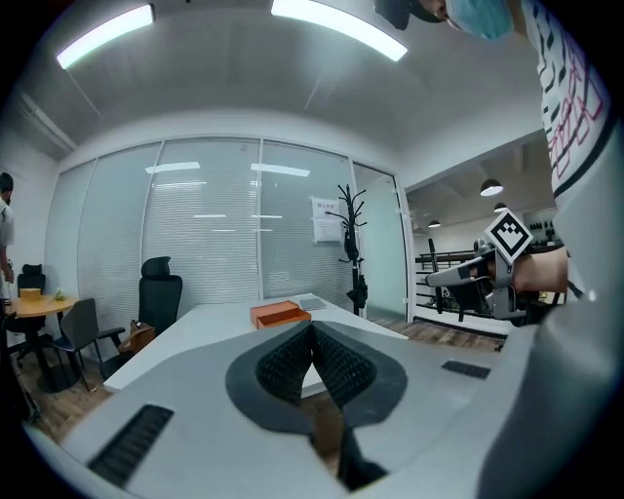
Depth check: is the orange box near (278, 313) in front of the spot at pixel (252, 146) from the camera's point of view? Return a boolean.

True

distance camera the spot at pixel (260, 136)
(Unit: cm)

132.7 centimetres

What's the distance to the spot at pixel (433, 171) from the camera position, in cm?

164.9 centimetres

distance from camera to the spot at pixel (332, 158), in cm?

166.1 centimetres

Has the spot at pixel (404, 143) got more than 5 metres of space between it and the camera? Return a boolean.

False

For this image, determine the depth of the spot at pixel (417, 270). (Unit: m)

2.139 metres

